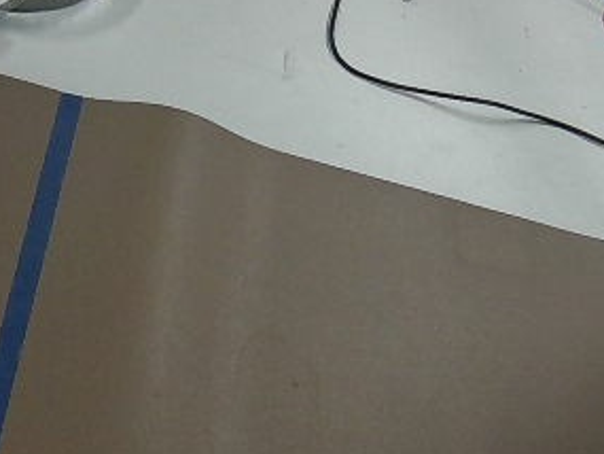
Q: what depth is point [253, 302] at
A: 0.438m from the camera.
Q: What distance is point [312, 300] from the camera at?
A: Approximately 0.449m.
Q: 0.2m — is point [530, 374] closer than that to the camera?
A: No.
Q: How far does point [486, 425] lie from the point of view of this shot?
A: It's about 0.453m away.
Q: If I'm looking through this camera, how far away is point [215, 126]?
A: Estimated at 0.471m.
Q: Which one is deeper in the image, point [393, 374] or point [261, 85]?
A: Point [261, 85] is further away.
